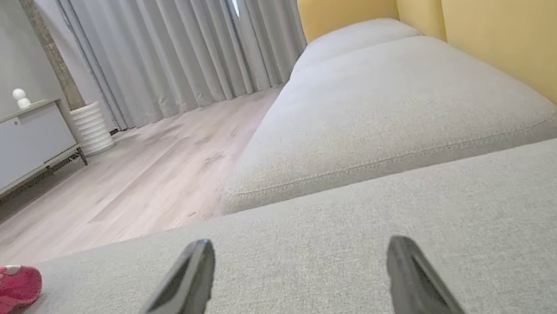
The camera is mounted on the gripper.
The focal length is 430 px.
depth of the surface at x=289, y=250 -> 0.35 meters.
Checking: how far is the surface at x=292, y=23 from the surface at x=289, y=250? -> 3.53 meters.
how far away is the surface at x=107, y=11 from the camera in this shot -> 3.85 meters.
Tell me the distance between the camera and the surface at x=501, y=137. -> 0.60 meters.
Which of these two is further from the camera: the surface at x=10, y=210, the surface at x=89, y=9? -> The surface at x=89, y=9.
